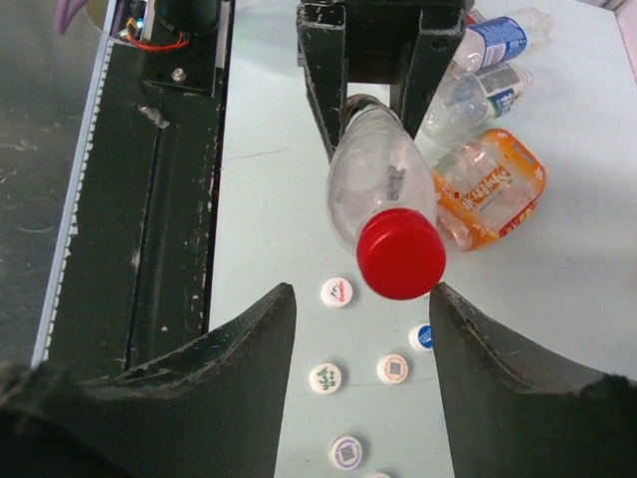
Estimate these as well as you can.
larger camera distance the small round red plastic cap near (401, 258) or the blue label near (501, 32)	The blue label
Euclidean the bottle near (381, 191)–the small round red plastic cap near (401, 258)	4.0 cm
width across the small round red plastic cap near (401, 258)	2.9 cm
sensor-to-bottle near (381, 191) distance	17.7 cm
